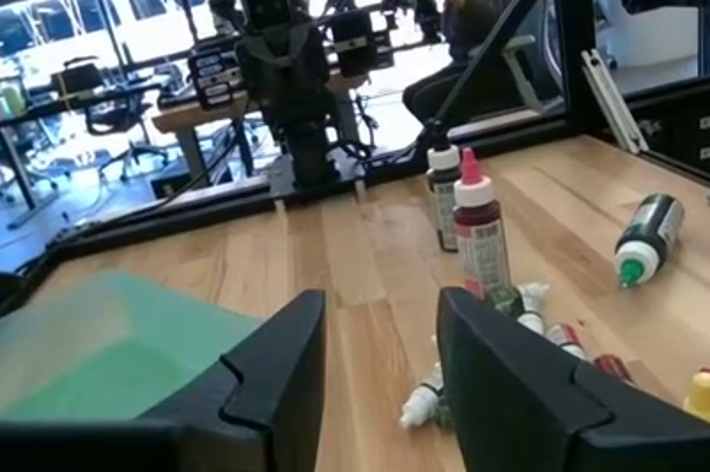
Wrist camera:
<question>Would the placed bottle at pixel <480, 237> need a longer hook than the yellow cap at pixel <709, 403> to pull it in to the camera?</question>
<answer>Yes</answer>
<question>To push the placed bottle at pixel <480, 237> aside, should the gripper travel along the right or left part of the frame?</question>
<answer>Right</answer>
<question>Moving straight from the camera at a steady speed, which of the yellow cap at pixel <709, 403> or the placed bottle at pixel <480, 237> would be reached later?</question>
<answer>The placed bottle</answer>
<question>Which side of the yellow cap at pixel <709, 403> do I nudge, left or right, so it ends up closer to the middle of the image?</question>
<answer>Right</answer>
